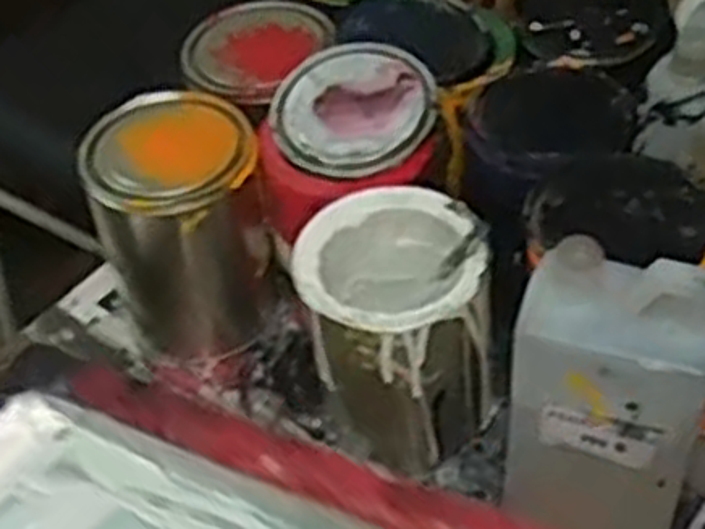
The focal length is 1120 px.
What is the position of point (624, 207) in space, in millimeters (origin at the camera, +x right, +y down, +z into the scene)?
(154, -32, 627)

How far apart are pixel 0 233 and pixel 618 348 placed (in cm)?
85.4

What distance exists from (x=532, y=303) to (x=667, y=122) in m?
0.172

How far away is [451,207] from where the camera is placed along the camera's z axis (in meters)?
0.648

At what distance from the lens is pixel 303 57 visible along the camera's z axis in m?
0.757

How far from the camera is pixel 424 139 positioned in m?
0.682

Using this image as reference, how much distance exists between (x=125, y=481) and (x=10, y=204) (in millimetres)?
596

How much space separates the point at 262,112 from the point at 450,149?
134 millimetres

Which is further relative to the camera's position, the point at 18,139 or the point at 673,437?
the point at 18,139

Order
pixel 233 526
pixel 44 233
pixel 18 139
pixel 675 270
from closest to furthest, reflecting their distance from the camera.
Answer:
pixel 675 270 → pixel 233 526 → pixel 18 139 → pixel 44 233

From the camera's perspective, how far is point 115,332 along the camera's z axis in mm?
784

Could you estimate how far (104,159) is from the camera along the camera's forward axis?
69.2 centimetres

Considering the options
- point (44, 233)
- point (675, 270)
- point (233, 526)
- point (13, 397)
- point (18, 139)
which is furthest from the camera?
point (44, 233)

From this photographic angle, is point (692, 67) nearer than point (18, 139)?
Yes

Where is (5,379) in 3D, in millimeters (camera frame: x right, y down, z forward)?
(-217, 72, 706)

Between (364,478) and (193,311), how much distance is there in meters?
0.260

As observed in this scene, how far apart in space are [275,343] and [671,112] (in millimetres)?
303

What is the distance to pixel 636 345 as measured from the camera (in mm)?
507

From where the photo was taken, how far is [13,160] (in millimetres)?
1090

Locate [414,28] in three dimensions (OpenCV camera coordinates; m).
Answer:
(0.042, -0.157, 0.752)

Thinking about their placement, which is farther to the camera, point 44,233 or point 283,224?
point 44,233

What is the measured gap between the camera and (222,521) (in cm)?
58.3

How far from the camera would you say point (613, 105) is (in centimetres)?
70.8
